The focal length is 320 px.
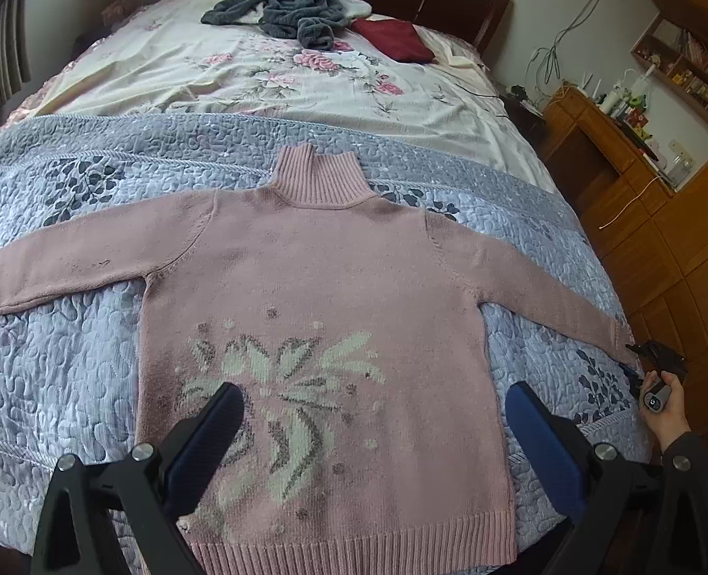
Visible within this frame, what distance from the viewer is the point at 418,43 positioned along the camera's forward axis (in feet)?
3.464

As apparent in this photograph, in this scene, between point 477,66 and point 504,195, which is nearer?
point 504,195

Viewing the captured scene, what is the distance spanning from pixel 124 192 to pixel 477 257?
0.590m

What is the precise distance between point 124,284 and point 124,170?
24.4 cm

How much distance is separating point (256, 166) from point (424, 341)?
413 mm

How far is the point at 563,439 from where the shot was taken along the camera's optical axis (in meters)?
0.071

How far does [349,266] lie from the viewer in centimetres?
43.9

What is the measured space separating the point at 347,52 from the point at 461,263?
2.920 feet

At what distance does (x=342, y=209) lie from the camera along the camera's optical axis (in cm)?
50.6

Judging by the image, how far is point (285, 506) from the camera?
0.826 ft

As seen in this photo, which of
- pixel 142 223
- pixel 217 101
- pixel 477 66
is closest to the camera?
pixel 142 223

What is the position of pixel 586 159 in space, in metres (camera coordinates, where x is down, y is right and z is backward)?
(-0.948, 1.653, -1.724)

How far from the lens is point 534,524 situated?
0.934ft

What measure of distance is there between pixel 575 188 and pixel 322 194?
7.746 feet

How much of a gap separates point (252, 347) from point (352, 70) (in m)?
0.886

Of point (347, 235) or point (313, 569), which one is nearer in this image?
point (313, 569)

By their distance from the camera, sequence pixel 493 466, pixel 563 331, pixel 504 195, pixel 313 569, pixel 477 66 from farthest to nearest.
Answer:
pixel 477 66 > pixel 504 195 > pixel 563 331 > pixel 493 466 > pixel 313 569

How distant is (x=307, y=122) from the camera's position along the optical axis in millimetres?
615

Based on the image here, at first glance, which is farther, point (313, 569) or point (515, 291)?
point (515, 291)

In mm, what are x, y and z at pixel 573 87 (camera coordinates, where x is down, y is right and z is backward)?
(-1416, 1485, -1499)

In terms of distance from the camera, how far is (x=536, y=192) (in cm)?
74.9

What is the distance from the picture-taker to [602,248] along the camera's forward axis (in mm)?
1435

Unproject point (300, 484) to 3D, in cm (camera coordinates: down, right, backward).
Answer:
(18.9, -5.5, -26.5)
